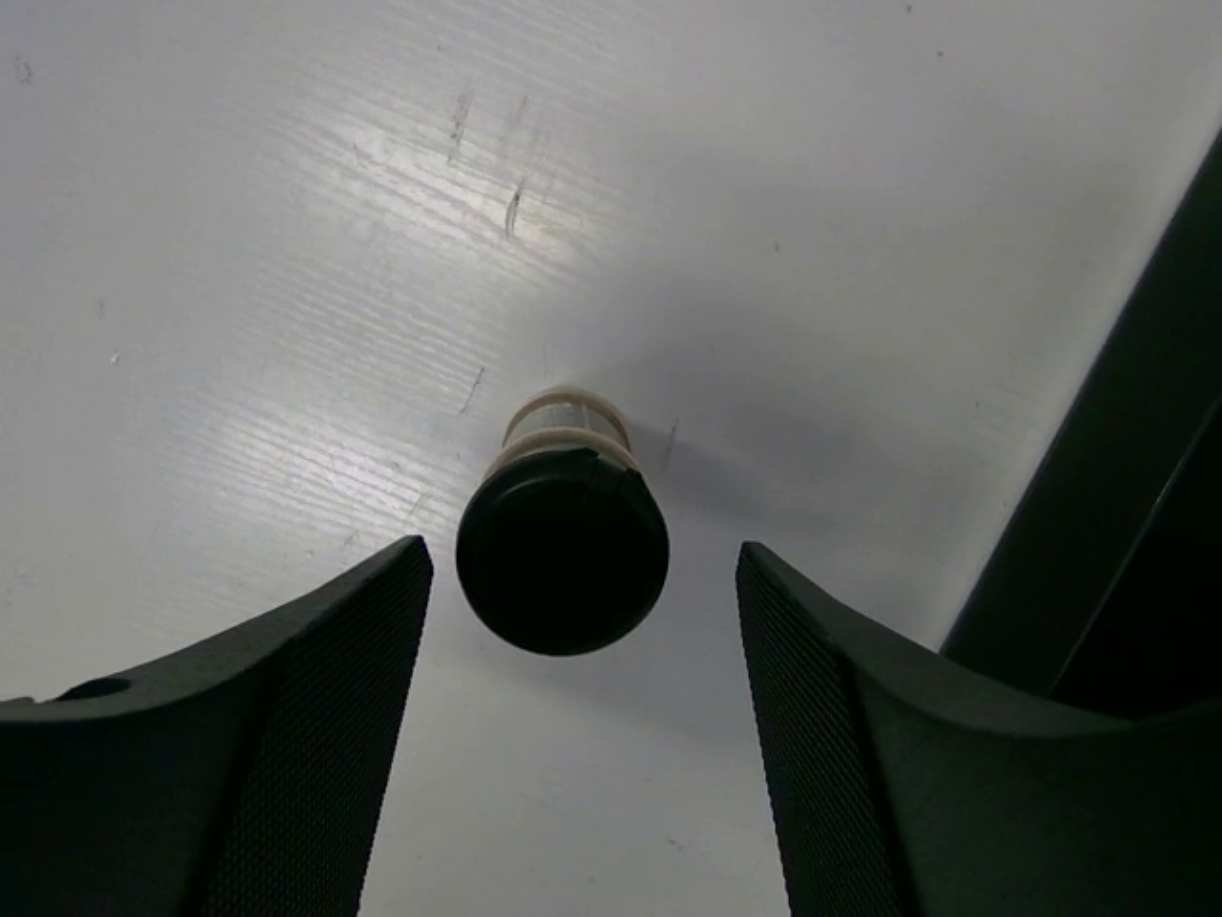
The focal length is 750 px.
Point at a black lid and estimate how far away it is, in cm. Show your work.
Location: (564, 547)
Edges: (468, 599), (656, 505)
Apparent size = √((656 - 468)² + (599 - 505)²) = 210 px
Actual size ≈ 4.0 cm
Depth = focal length × actual size / apparent size = 750 × 4.0 / 210 = 14.3 cm
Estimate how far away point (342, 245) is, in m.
0.222
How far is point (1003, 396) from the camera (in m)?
0.238
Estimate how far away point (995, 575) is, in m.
0.244
